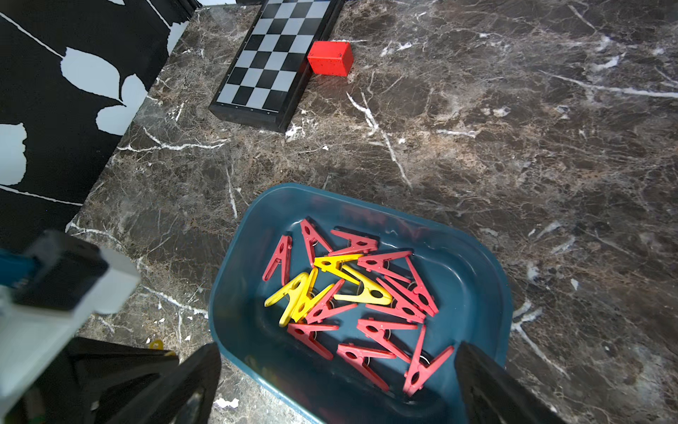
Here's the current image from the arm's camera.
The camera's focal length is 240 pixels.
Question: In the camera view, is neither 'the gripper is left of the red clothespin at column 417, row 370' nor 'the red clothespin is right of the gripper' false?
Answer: yes

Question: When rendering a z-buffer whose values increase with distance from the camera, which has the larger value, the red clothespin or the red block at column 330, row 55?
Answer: the red block

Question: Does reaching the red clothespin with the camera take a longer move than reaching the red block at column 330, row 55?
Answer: no

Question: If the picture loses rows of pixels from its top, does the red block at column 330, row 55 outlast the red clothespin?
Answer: no

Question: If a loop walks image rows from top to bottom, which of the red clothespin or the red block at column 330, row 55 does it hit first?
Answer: the red block

